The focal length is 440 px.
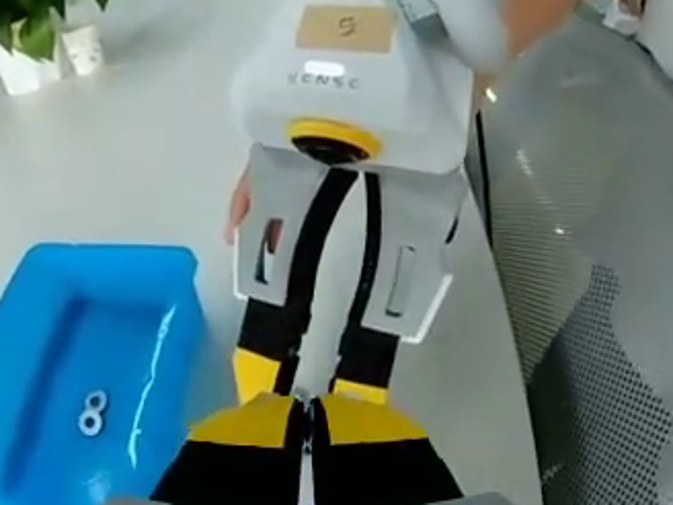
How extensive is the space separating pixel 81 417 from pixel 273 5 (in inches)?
32.43

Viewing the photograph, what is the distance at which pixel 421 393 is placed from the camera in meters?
0.229

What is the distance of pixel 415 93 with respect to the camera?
104mm

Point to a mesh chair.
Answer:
(665, 386)

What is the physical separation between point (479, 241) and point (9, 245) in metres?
0.392

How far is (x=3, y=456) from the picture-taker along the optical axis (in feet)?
0.577

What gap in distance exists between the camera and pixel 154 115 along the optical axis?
0.450 meters

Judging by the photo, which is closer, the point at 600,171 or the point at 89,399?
the point at 89,399

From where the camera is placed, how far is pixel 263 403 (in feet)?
0.364

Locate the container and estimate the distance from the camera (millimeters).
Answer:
(31, 364), 219 millimeters

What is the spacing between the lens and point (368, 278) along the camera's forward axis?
164 millimetres

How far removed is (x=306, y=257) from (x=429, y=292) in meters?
0.050

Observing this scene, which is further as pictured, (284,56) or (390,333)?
(390,333)

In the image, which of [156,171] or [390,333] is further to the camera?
[156,171]

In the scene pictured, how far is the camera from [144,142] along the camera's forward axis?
411 mm

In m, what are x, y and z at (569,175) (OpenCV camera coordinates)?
(0.171, -0.051, 0.282)

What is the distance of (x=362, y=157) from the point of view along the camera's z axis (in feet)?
0.399

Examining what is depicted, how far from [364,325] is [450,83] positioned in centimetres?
9.2

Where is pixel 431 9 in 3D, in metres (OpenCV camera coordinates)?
(0.027, -0.065, 0.103)
